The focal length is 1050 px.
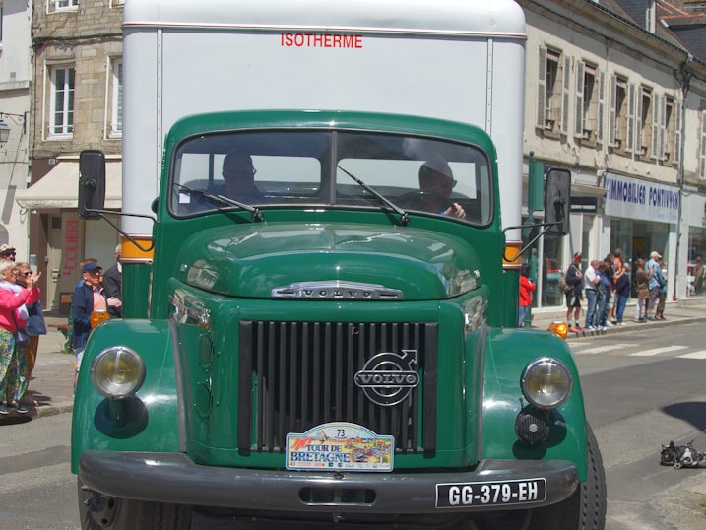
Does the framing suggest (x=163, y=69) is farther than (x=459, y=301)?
Yes

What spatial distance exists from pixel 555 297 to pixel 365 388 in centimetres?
2478

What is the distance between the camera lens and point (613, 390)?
45.2ft

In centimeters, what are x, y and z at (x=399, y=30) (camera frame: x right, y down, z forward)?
(32, -164, 738)

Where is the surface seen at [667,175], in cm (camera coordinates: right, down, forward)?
(1061, -301, 3525)

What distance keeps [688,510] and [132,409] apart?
15.2ft

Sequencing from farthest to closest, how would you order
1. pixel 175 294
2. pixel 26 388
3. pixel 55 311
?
pixel 55 311 > pixel 26 388 > pixel 175 294

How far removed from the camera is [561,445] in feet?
15.8

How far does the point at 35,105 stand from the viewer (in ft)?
86.2

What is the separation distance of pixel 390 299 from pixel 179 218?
1.85 m

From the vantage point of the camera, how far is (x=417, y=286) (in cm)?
475

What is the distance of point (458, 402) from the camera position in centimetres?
467

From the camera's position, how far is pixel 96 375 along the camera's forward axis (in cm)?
485

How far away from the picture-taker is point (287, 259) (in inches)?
190

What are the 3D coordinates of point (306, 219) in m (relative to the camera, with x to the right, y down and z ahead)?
(-0.26, -0.25, 5.85)

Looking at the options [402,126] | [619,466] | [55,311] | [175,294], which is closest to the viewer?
[175,294]

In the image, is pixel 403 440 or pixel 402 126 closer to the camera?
pixel 403 440

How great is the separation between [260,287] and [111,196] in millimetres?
19616

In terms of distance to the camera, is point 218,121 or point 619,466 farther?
point 619,466

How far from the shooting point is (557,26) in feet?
91.4

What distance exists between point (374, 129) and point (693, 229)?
34059 millimetres

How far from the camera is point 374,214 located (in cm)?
592

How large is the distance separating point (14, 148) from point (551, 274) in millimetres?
14243
